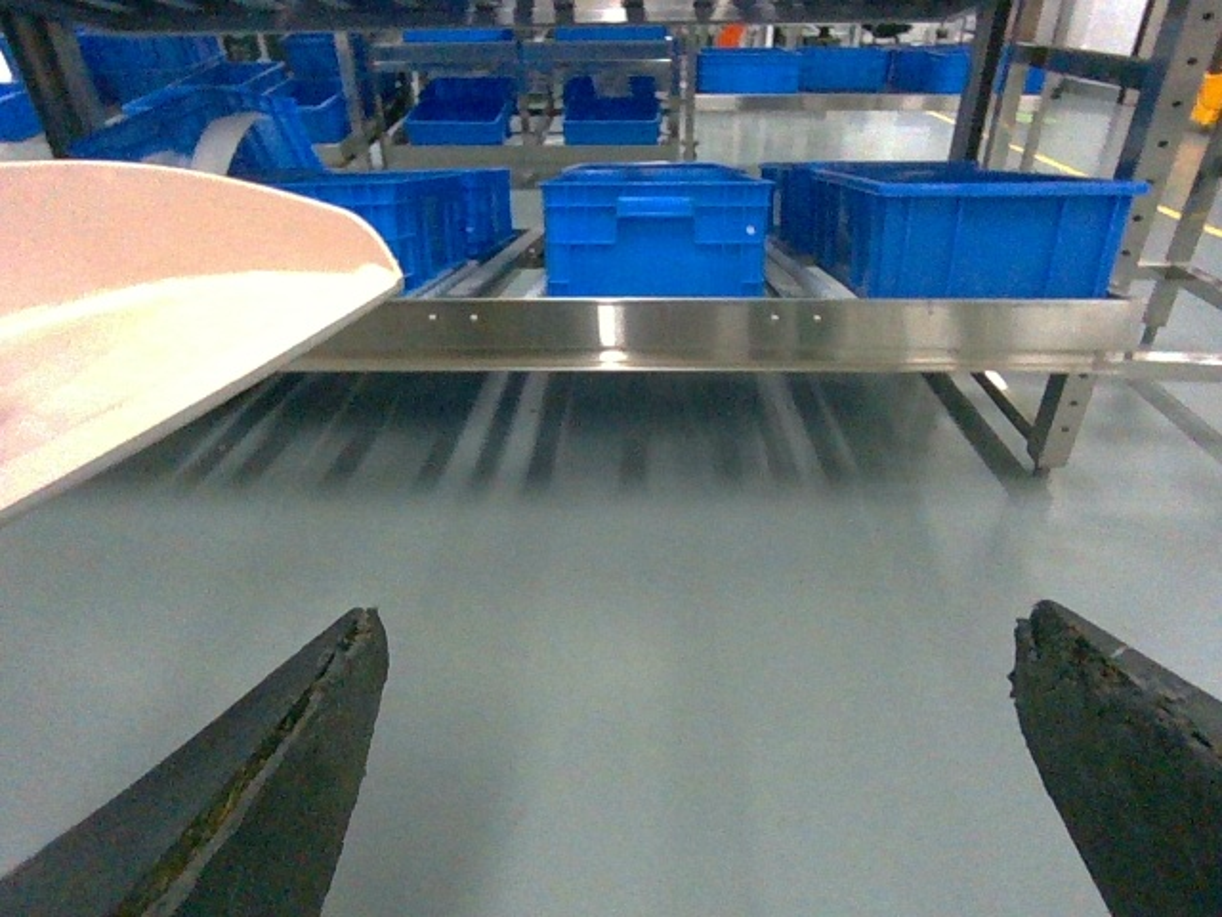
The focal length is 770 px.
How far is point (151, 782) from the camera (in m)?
0.076
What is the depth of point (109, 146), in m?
1.468
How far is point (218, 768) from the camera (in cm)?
7.2
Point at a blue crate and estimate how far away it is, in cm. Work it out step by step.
Pixel: (634, 230)
Edge pixels: (547, 230), (766, 230)
Span in pixels = 766 - 547 = 219 px
True span ≈ 30.4 cm
Distance from the camera = focal length * true span / span in pixels = 770 * 30.4 / 219 = 106.9 cm
